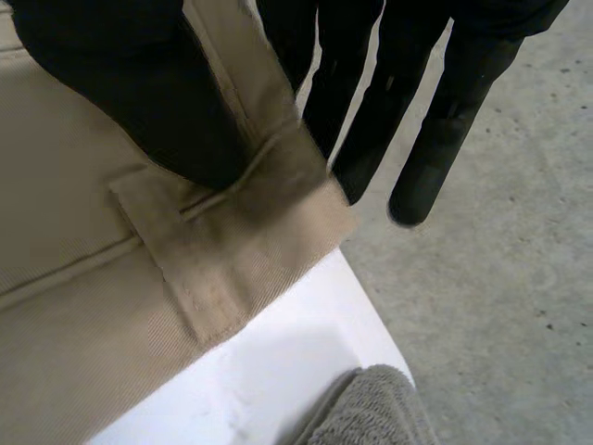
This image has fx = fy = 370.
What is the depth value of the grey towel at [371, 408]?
Estimated at 9.5 inches.

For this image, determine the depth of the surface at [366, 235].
22.2 inches or so.

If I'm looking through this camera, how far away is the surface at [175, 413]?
It's about 7.1 inches away.

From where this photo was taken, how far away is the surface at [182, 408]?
About 7.3 inches.

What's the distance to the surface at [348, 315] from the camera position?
Around 18.0 inches.

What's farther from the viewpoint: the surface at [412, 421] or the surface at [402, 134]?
The surface at [402, 134], I'd say.

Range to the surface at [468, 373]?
Roughly 22.0 inches.

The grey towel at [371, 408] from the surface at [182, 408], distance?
They're about 5.0 inches apart.

